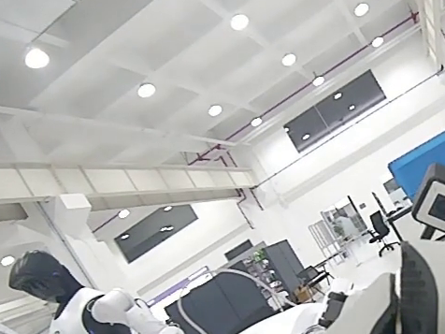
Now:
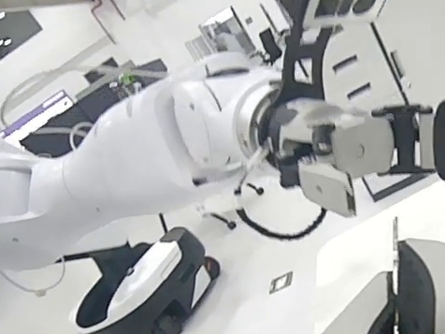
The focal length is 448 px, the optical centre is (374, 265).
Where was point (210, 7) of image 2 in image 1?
[332, 197]
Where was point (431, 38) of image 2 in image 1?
out of view
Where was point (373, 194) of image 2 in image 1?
out of view
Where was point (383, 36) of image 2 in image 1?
out of view
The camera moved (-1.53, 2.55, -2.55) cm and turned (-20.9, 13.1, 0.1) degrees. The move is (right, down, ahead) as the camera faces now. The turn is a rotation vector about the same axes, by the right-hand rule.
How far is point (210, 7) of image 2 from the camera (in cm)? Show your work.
Match in image 1: (332, 197)
Lens distortion: too large to triangulate
Depth by eye ≈ 611.3 cm
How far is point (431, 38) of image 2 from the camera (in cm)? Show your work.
Match in image 1: out of view, so can't triangulate
Depth by eye ≈ 209.9 cm
